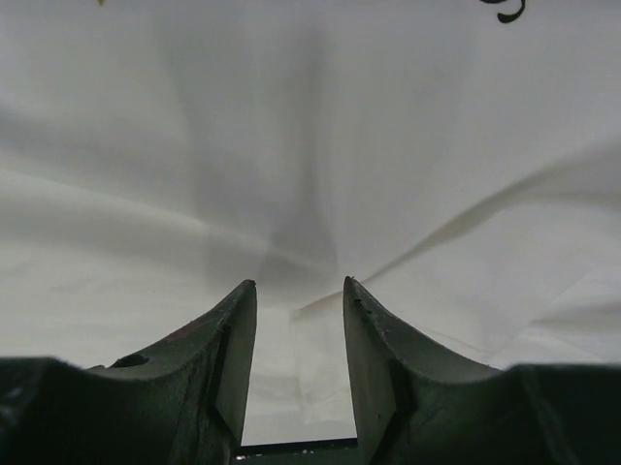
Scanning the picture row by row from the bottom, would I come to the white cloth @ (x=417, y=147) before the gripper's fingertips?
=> no
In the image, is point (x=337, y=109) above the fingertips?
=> yes
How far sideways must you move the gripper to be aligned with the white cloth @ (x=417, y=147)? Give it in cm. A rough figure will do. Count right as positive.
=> 5
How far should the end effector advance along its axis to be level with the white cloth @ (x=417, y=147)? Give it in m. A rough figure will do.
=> 0.04
